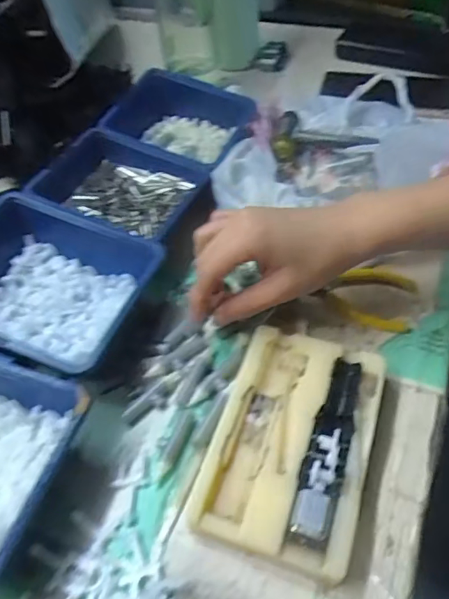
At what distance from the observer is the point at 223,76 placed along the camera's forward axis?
622 mm

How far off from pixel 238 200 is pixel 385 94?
227 mm

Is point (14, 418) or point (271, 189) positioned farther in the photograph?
point (271, 189)

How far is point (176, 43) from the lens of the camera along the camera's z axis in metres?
0.590

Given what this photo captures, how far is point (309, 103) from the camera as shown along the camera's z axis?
52.7cm

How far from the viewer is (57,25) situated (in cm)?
50.3

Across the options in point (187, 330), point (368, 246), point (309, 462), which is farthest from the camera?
point (187, 330)

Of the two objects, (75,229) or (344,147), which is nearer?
(75,229)

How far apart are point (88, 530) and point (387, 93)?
486 millimetres

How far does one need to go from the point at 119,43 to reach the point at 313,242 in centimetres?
56.3

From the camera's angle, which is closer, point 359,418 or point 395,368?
point 359,418

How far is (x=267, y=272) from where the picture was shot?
320 mm

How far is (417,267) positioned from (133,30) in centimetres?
59.3

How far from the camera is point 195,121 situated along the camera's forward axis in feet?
1.710

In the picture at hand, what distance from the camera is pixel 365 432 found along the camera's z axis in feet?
0.961

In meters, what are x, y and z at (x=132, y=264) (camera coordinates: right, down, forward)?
(-0.072, -0.027, 0.386)

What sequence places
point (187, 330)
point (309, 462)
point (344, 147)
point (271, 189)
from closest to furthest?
point (309, 462), point (187, 330), point (271, 189), point (344, 147)

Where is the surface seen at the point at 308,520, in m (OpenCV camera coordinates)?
(0.044, 0.115, 0.256)

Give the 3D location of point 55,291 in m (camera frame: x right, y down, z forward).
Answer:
(-0.133, -0.006, 0.385)

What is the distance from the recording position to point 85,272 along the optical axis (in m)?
0.400

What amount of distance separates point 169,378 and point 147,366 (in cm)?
1.9

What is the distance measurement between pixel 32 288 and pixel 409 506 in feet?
0.999

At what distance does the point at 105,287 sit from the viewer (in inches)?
15.43
